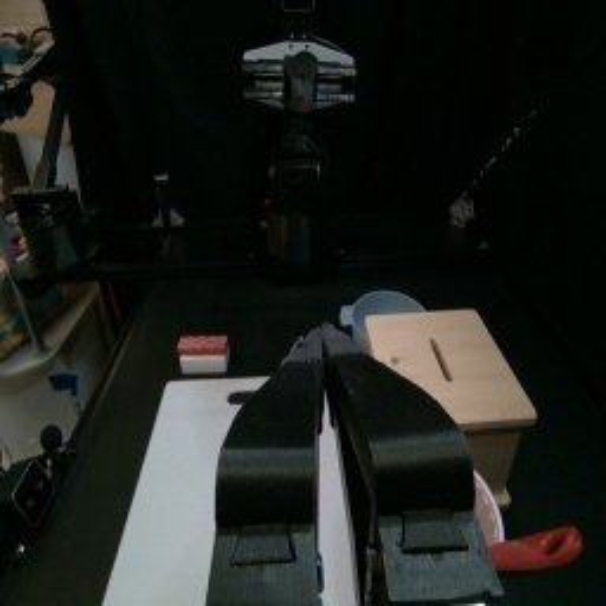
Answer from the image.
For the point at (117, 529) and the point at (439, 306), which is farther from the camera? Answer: The point at (439, 306)
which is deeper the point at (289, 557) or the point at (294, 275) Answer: The point at (294, 275)
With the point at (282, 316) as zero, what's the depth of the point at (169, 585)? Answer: -28.9 centimeters
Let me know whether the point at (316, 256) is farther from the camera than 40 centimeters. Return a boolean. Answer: True
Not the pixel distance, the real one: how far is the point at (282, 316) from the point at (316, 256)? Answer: 11.6 centimeters
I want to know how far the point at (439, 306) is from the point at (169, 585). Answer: 51.7 centimeters
